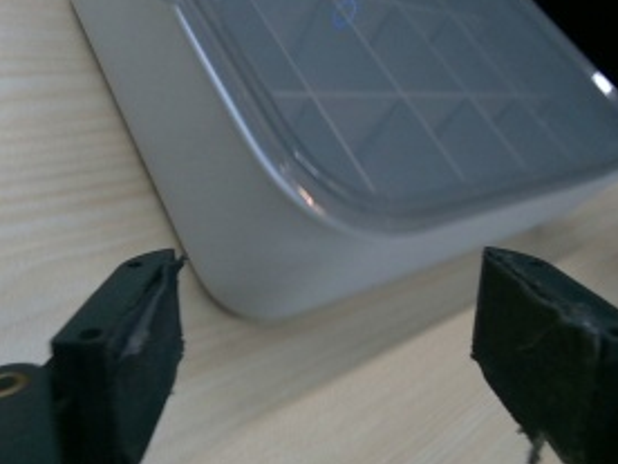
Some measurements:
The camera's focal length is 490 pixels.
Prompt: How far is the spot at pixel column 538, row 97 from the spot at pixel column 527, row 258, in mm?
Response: 260 mm

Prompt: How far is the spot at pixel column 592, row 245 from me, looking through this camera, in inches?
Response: 15.6 in

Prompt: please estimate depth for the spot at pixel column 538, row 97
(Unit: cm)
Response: 31.3 cm

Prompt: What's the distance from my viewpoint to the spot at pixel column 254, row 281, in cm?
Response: 17.9 cm

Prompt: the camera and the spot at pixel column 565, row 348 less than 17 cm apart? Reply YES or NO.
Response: YES

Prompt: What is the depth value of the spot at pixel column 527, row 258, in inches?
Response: 3.6 in

